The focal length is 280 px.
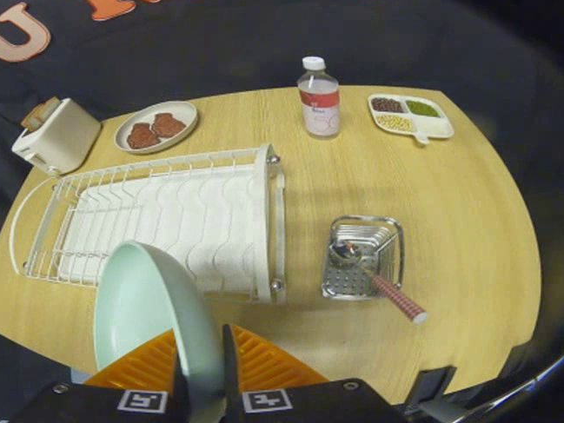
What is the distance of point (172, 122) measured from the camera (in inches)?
21.15

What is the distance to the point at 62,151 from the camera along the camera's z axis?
467mm

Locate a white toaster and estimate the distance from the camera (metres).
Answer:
[57, 136], 0.451 metres

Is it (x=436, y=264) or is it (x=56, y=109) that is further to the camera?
(x=56, y=109)

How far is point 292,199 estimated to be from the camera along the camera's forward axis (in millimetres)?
430

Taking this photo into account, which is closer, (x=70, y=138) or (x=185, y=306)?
(x=185, y=306)

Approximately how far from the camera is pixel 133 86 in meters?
0.585

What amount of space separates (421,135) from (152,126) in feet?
1.749

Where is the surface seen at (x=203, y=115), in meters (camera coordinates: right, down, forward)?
(-0.153, -0.238, 0.558)

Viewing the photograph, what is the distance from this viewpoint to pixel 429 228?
0.383 m

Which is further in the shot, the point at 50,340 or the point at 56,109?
the point at 56,109

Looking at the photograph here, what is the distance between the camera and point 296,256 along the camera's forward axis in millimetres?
381

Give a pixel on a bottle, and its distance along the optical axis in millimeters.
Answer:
(320, 99), 394 millimeters

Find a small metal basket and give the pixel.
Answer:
(366,248)

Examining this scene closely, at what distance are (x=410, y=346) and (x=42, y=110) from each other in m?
0.830

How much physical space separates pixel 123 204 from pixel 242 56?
447 mm

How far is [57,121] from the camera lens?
0.447 meters

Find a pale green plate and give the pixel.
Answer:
(147, 307)

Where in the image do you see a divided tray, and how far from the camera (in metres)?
(411, 116), 0.480 metres

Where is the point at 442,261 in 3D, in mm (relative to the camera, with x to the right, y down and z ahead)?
(236, 71, 355)

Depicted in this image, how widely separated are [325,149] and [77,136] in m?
0.538

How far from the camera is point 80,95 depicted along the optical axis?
0.572 metres

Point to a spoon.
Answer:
[391,290]
